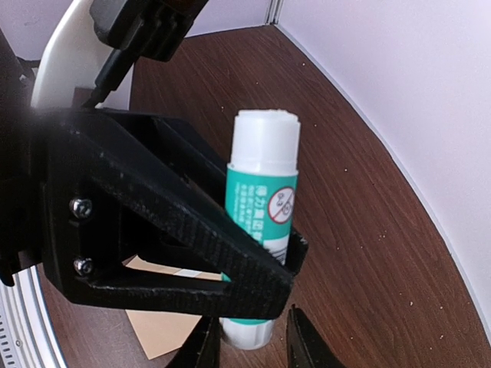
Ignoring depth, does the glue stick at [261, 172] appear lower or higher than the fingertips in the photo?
Higher
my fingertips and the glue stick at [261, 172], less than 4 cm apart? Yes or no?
No
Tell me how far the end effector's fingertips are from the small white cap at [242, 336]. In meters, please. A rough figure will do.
roughly 0.02 m
